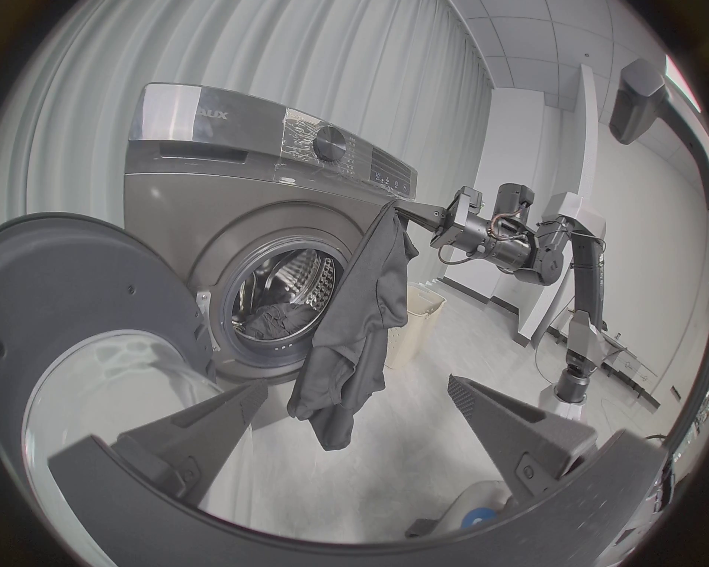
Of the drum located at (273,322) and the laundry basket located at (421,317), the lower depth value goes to the drum.
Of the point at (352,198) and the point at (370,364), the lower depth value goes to the point at (370,364).
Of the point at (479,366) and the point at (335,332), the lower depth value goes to the point at (335,332).
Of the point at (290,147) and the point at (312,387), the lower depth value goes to the point at (290,147).
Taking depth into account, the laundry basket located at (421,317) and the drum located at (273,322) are 58.1 cm apart.
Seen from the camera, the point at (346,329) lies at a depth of 28.3 cm.
